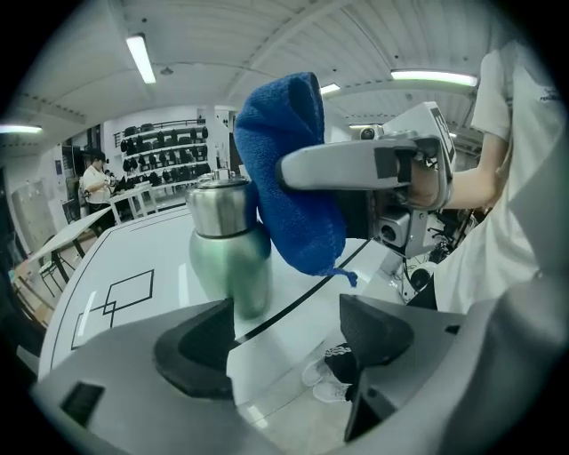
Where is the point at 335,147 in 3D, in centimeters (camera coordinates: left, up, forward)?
(-3.5, 5.9, 8.4)

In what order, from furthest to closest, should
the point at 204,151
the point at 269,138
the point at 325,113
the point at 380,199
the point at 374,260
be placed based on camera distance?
the point at 325,113
the point at 204,151
the point at 374,260
the point at 380,199
the point at 269,138

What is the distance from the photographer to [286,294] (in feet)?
0.520

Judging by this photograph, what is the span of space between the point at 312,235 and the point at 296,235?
0.043ft

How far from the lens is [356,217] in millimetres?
143

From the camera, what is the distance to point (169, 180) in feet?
7.864

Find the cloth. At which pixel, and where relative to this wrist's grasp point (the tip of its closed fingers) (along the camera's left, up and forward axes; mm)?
[302,224], offset (-5, 58, -4)

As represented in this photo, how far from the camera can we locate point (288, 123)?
8.4 centimetres

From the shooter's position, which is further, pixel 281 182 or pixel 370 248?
pixel 370 248

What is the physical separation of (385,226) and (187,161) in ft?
12.215

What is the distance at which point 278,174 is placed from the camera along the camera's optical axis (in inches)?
3.87

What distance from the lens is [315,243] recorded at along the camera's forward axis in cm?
10.8

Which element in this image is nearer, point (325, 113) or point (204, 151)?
point (204, 151)

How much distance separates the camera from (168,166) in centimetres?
224.3

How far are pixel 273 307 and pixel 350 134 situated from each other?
559.1cm

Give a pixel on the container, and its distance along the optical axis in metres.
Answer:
[226,242], 0.098 metres

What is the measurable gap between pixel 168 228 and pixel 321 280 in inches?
15.60

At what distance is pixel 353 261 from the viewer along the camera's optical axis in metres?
0.216

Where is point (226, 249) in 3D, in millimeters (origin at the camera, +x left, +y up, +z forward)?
(47, -15, 98)
